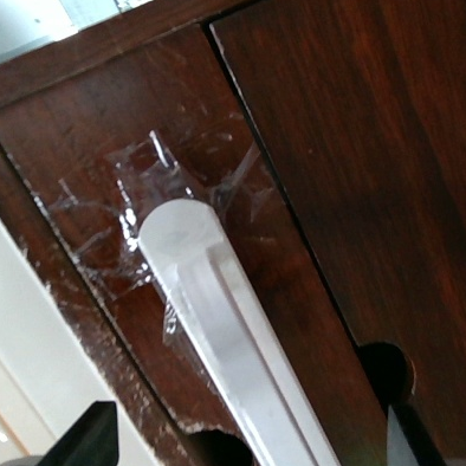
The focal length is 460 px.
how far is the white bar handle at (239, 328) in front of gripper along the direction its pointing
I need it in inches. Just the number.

0.5

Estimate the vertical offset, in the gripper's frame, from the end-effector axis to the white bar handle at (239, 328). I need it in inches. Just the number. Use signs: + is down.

-0.7

